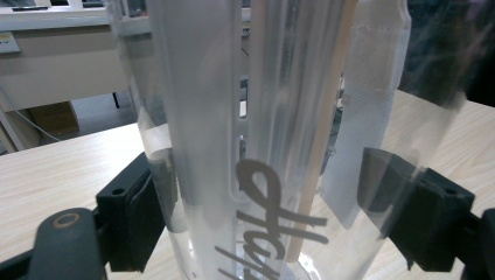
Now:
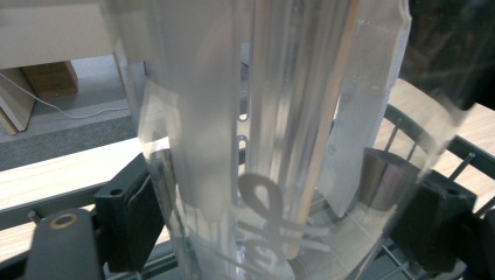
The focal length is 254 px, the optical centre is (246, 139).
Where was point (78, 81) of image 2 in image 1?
[79, 121]
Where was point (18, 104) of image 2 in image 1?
[27, 142]
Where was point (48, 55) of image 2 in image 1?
[60, 95]
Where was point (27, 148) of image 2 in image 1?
hidden
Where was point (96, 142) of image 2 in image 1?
hidden
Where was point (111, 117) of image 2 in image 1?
hidden
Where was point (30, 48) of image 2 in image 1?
[46, 90]
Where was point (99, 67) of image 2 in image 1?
[97, 108]
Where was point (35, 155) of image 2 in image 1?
hidden
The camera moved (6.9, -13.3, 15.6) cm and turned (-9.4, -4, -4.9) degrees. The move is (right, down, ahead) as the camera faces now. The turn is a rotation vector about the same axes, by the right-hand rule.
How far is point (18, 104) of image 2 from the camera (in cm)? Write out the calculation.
Same point in image 1: (27, 142)
Lens distortion: small
With the camera's turn undone = (27, 142) rotated by (9.4, 4, 4.9) degrees = (55, 84)
Disparity in x = 55 - 18 = 37 px
Pixels from centre = 55 - 246 = -191 px
Depth = (focal length × move right - pixels from centre × move ahead) / disparity = (254 × 6.9 - (-191) × 15.6) / 37 = (1752.6 - (-2979.6)) / 37 = 4732.2 / 37 = 127.9 cm
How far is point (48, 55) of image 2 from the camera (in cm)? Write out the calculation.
Same point in image 1: (60, 95)
Lens distortion: small
With the camera's turn undone = (60, 95) rotated by (9.4, 4, 4.9) degrees = (84, 38)
Disparity in x = 84 - 48 = 36 px
Pixels from centre = 84 - 246 = -162 px
Depth = (focal length × move right - pixels from centre × move ahead) / disparity = (254 × 6.9 - (-162) × 15.6) / 36 = (1752.6 - (-2527.2)) / 36 = 4279.8 / 36 = 118.9 cm
